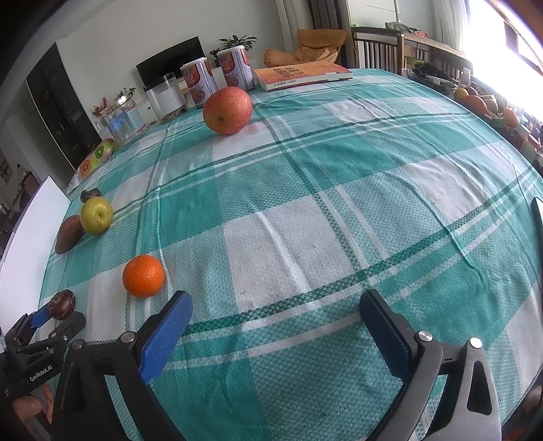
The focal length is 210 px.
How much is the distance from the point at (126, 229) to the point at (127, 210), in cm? around 3.5cm
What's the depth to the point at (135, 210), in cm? around 20.5cm
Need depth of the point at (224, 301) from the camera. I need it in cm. around 12.5cm
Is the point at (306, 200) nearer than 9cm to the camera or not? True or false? false
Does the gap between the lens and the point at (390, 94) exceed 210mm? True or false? true
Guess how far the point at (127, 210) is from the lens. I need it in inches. around 8.3in
